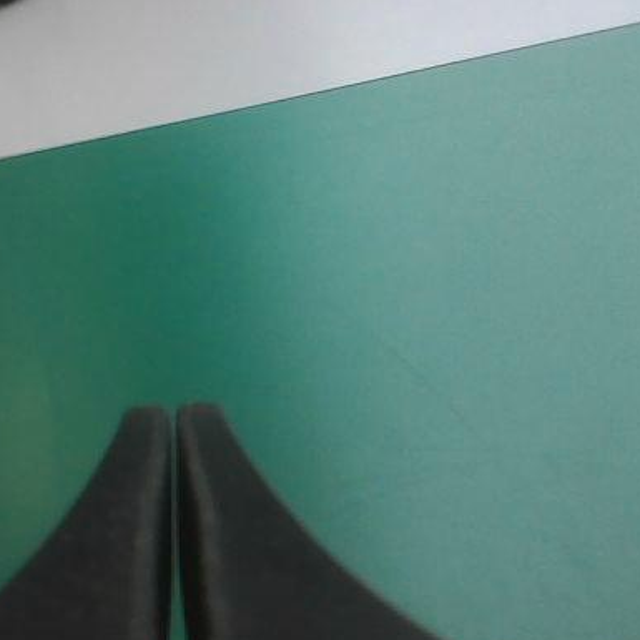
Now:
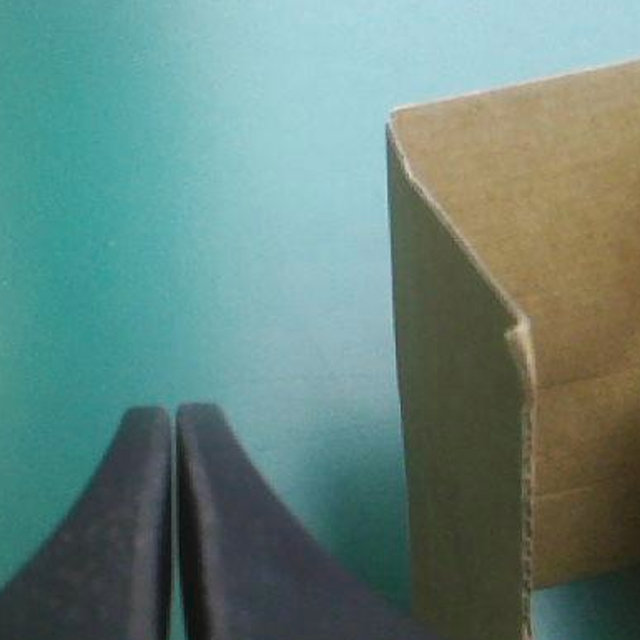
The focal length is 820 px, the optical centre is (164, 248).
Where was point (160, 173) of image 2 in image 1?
[204, 310]
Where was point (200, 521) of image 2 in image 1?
on the gripper
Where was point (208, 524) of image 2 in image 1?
on the gripper
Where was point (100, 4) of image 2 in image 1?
[160, 198]
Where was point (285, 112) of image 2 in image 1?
[288, 260]
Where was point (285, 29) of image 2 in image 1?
[286, 202]
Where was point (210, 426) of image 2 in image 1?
on the gripper
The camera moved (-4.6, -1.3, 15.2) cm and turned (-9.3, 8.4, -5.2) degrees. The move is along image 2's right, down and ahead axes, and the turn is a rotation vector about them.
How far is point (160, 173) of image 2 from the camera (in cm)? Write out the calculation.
In image 1: (204, 310)
Lens distortion: small
Corrected for the turn = (204, 310) rotated by (9.3, -8.4, 5.2) degrees = (84, 174)
Parallax in x = 84 − 160 = -76 px
Pixels from centre = 84 − 164 = -80 px
Depth = (focal length × move right − pixels from centre × move ahead) / parallax = (820 × (-4.6) − (-80) × 15.2) / (-76) = (-3772 − (-1216)) / (-76) = -2556 / (-76) = 33.6 cm
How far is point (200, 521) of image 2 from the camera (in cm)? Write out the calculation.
In image 1: it moves with the camera, so can't triangulate
Depth ≈ 8.5 cm
